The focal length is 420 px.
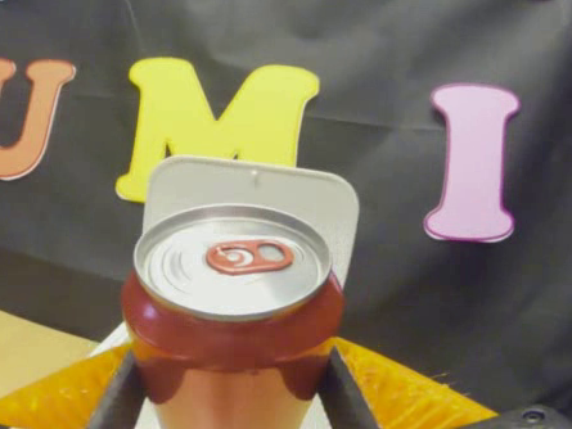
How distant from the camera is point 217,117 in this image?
0.70 metres

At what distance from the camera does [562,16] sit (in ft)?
1.91

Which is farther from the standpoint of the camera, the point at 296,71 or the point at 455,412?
the point at 296,71

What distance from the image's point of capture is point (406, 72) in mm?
670

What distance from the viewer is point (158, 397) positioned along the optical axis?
12.0cm

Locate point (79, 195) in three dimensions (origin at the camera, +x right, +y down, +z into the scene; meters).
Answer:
(-0.399, -0.033, 0.724)

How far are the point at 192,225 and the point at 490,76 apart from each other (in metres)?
0.71

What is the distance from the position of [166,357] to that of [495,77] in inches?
29.40

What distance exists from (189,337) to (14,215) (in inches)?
32.40

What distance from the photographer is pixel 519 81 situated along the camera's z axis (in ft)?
2.05

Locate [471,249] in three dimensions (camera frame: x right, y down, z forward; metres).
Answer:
(0.332, 0.080, 0.681)

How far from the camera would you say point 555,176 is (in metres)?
0.65

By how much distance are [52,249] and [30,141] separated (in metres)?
0.26

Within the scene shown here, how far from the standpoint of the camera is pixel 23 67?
698mm

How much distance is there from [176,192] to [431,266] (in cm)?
50.7

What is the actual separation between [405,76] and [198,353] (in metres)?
0.70

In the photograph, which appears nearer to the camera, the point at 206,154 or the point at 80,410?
the point at 80,410

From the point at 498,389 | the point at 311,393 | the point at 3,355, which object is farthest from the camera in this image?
the point at 498,389

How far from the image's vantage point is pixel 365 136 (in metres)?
0.69

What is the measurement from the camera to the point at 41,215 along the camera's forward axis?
72.3 cm

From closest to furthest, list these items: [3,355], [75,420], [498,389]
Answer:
1. [75,420]
2. [3,355]
3. [498,389]

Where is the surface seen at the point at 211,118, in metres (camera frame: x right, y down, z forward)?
(-0.132, -0.192, 0.703)
